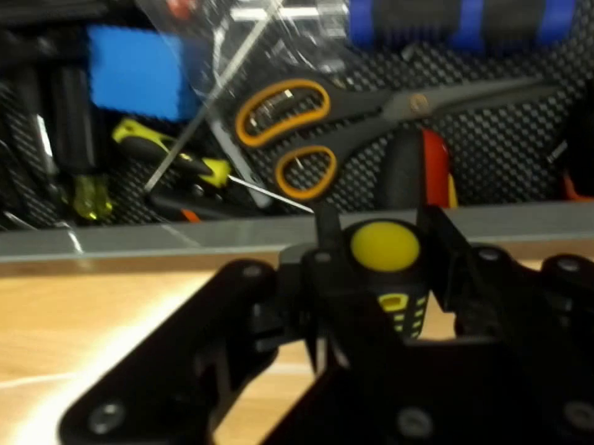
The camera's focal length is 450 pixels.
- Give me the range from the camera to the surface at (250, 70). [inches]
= 12.5
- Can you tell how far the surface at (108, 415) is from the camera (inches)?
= 3.0
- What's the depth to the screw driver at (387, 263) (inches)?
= 5.5
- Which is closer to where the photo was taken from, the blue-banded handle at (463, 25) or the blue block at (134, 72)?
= blue-banded handle
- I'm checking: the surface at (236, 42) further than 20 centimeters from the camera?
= Yep.
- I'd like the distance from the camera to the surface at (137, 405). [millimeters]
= 78
